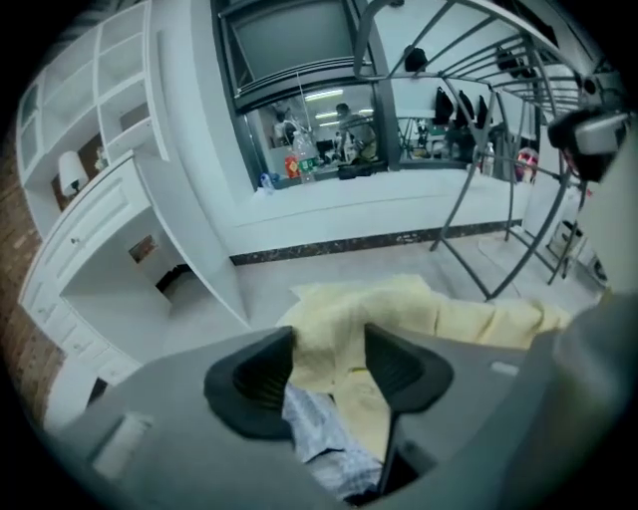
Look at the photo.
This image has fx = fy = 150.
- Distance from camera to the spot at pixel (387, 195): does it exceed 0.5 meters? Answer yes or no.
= yes
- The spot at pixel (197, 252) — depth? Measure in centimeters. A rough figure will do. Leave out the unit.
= 45
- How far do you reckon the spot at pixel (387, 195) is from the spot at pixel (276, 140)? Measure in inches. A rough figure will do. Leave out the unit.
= 36
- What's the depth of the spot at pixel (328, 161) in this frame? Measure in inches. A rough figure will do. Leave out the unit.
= 38
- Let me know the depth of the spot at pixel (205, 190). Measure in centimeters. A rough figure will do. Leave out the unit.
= 68
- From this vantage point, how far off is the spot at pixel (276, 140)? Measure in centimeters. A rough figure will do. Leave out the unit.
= 95
